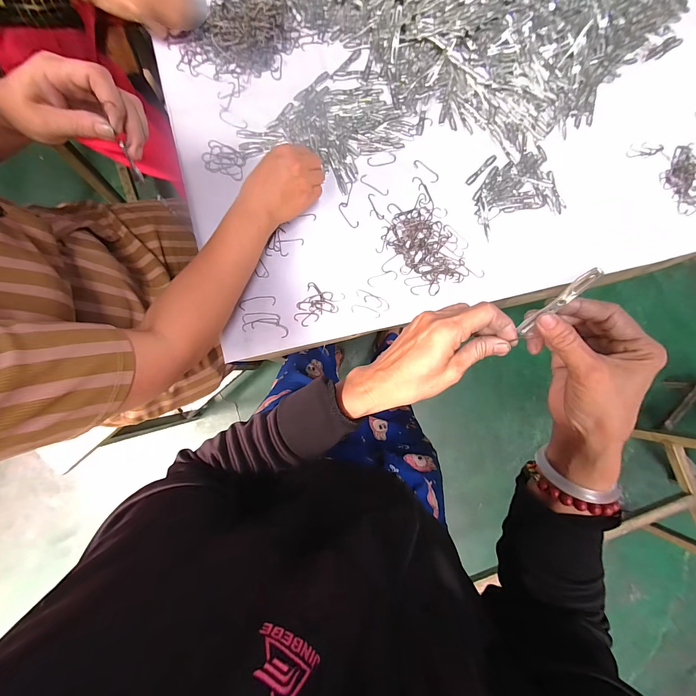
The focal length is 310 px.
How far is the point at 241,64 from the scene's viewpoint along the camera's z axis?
1.492 feet

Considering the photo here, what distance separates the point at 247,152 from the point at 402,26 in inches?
12.00

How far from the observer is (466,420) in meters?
1.239

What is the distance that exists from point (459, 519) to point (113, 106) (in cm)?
143.7

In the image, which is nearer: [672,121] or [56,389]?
[56,389]

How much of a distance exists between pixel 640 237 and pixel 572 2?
36.6 cm

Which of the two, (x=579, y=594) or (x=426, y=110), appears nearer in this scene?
(x=579, y=594)

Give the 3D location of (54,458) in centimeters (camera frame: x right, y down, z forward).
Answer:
(-83.0, 31.2, 87.1)

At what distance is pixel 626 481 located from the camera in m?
1.306

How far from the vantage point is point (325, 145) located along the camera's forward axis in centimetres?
44.6

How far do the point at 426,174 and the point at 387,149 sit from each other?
0.070 metres

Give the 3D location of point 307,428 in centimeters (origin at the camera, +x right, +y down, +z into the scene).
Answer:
(-3.6, 7.2, 27.6)

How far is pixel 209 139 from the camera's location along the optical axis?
443 mm

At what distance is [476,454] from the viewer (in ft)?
4.035

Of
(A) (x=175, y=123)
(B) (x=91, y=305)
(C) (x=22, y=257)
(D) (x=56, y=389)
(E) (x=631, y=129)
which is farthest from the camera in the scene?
(E) (x=631, y=129)

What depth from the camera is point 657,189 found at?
492mm

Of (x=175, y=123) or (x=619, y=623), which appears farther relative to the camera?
(x=619, y=623)

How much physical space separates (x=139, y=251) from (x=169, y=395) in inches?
9.63

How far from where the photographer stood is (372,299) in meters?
0.439

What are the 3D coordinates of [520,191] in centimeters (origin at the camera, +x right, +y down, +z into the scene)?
(26.5, -24.0, 47.1)

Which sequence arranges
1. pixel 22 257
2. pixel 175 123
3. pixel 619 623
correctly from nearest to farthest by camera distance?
pixel 22 257
pixel 175 123
pixel 619 623

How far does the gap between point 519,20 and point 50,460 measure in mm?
1421

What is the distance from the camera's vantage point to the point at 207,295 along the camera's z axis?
33.1 centimetres
